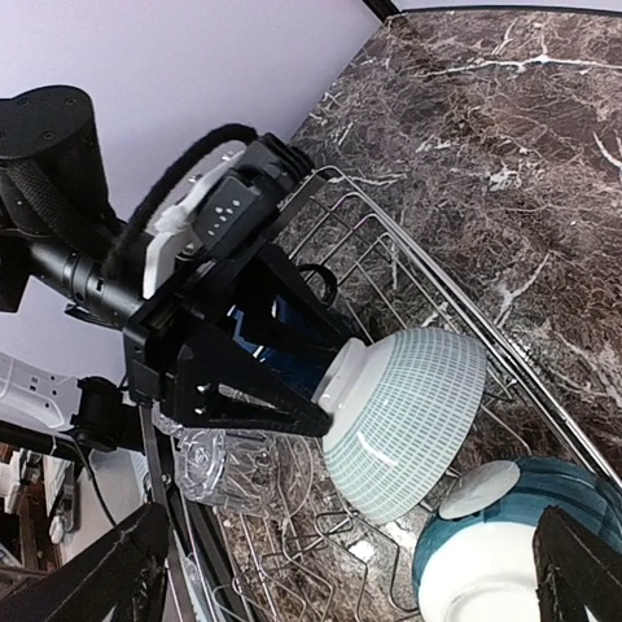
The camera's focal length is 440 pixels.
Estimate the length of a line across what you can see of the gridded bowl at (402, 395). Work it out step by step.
Actual size: about 9.1 cm
Edges: (342, 494), (441, 330)
Size in the image = sqrt((441 - 342)^2 + (494 - 330)^2) = 192 px
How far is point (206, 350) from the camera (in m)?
0.183
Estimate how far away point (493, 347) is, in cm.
31.9
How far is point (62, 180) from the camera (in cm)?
16.4
